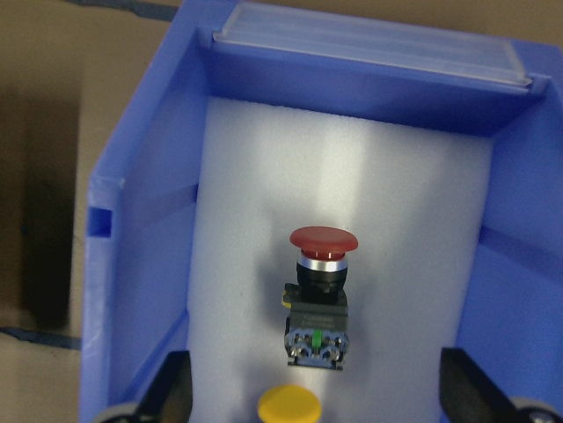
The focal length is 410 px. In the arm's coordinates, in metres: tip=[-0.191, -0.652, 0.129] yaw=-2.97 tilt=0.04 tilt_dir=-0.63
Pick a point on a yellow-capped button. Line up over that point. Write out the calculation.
Yellow-capped button: at (286, 403)
Spot straight below the gripper: (308, 306)
Gap right in the picture ≈ -0.015 m
Gap up in the picture ≈ -0.067 m
Picture right, in the arm's axes = (cos(yaw), sin(yaw)) = (cos(-2.97), sin(-2.97)) = (-0.985, -0.171)
Picture up, in the arm's axes = (-sin(yaw), cos(yaw)) = (0.171, -0.985)
Move = gap right * picture right + gap up * picture up = -0.015 * (-0.985, -0.171) + (-0.067) * (0.171, -0.985) = (0.003, 0.069) m
Target = tip + move = (-0.191, -0.652) + (0.003, 0.069) = (-0.188, -0.583) m
Distance to move = sqrt(0.003^2 + 0.069^2) = 0.069 m
Lined up already (within 0.02 m)? 0.069 >= 0.02, so no
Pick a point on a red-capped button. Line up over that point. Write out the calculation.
Red-capped button: at (321, 242)
Spot straight below the gripper: (308, 306)
Gap right in the picture ≈ 0.007 m
Gap up in the picture ≈ 0.036 m
Picture right, in the arm's axes = (cos(yaw), sin(yaw)) = (cos(-2.97), sin(-2.97)) = (-0.985, -0.171)
Picture up, in the arm's axes = (-sin(yaw), cos(yaw)) = (0.171, -0.985)
Move = gap right * picture right + gap up * picture up = 0.007 * (-0.985, -0.171) + 0.036 * (0.171, -0.985) = (-0.001, -0.037) m
Target = tip + move = (-0.191, -0.652) + (-0.001, -0.037) = (-0.192, -0.689) m
Distance to move = sqrt((-0.001)^2 + (-0.037)^2) = 0.037 m
Lined up already (within 0.02 m)? 0.037 >= 0.02, so no
